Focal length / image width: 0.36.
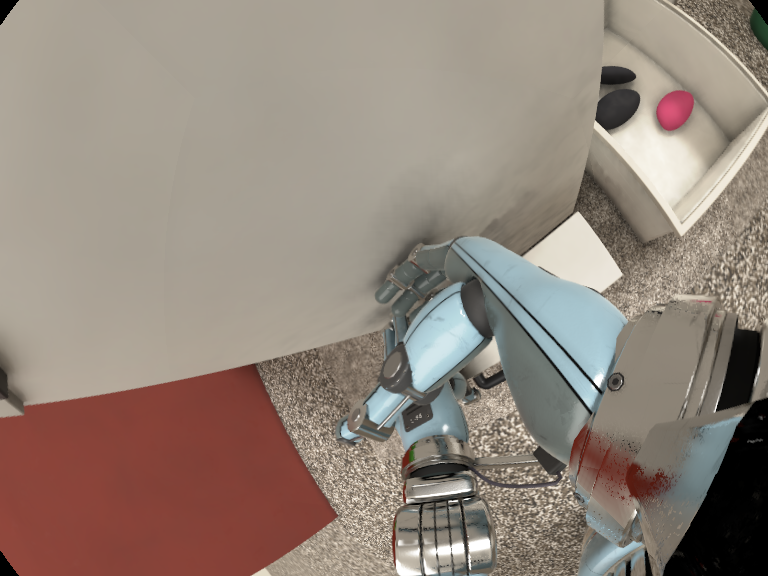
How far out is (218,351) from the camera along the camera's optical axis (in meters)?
0.193

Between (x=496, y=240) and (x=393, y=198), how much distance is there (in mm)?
252

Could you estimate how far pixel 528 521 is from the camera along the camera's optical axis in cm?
56.1

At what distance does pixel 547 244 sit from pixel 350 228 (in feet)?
0.686

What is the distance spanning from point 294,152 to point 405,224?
105 mm

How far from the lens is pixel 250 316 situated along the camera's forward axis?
0.175 metres

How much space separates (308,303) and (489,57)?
0.640 feet

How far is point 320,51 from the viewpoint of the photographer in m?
0.058

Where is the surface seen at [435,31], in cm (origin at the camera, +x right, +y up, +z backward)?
(1.7, 8.6, -6.5)

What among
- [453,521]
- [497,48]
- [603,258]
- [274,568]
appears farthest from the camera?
[274,568]

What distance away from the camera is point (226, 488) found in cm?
79.7

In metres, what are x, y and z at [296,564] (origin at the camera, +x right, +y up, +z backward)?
(-0.721, -2.280, -1.421)

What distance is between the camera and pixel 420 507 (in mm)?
157

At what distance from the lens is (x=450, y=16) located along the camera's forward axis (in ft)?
0.197

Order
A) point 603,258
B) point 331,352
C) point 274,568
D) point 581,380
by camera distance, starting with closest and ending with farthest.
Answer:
point 581,380
point 603,258
point 331,352
point 274,568

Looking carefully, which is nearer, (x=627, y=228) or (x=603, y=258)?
(x=603, y=258)

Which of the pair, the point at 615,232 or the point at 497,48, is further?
the point at 615,232

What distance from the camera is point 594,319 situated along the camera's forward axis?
5.4 cm

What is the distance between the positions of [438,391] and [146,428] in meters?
1.220

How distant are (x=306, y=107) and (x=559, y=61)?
13.7 cm

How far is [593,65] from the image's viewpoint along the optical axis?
4.05 inches

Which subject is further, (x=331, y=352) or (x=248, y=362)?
(x=331, y=352)

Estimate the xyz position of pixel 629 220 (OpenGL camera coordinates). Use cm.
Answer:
(52.9, 14.5, -42.8)
